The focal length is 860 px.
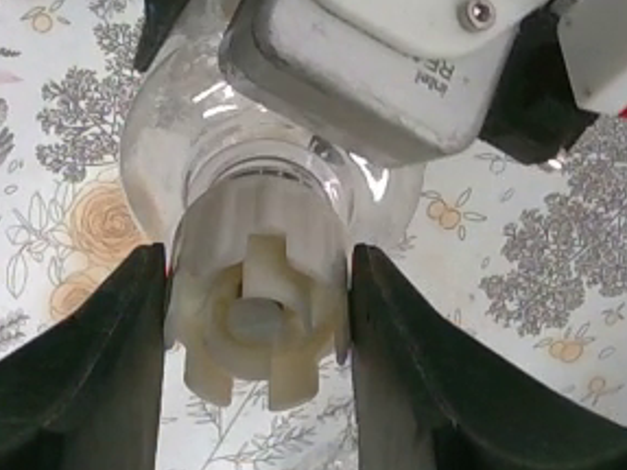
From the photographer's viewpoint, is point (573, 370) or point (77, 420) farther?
point (573, 370)

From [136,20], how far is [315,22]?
224mm

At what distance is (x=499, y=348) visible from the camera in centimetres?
41.8

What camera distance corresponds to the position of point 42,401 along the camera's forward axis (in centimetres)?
8.1

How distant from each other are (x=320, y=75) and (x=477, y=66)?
0.026 metres

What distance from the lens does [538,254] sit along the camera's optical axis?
0.402 m

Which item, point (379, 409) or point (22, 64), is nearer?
point (379, 409)

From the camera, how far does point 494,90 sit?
14.1cm

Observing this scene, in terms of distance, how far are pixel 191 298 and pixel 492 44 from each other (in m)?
0.065

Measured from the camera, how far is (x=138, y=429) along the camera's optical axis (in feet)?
0.360

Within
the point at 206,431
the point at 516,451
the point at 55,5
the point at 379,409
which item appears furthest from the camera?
the point at 206,431

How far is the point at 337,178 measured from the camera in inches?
6.23

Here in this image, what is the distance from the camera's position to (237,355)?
0.148m

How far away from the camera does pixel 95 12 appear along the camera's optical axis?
331mm

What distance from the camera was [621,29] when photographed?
0.408 ft

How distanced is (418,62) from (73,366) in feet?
0.239

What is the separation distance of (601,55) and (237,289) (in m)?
0.068

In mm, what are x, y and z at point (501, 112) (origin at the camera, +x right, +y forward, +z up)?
(31, 144, 21)

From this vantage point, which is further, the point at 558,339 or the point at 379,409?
the point at 558,339

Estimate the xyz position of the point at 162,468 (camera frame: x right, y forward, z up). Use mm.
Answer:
(-72, 417, -110)

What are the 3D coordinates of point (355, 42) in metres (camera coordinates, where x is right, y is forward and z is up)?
(0.006, 0.131, 0.030)

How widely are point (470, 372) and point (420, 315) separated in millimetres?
18

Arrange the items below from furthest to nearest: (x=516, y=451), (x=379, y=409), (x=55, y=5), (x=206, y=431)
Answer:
(x=206, y=431) > (x=55, y=5) > (x=379, y=409) > (x=516, y=451)
